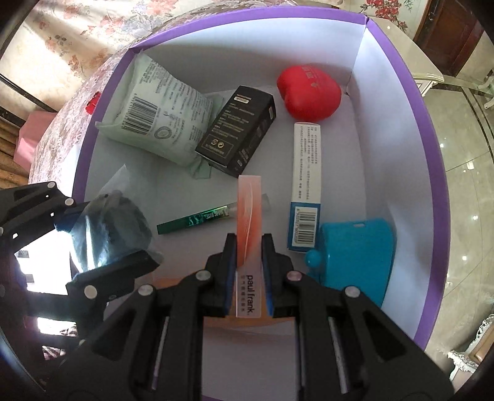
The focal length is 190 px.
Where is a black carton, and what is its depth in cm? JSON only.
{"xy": [237, 130], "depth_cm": 15.5}
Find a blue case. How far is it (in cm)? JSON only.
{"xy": [354, 259], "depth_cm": 10.9}
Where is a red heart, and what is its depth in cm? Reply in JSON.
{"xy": [308, 92], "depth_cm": 14.2}
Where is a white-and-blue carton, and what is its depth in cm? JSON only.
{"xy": [305, 184], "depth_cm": 14.1}
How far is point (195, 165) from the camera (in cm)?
19.2
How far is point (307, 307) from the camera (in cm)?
6.1
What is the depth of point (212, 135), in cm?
15.9
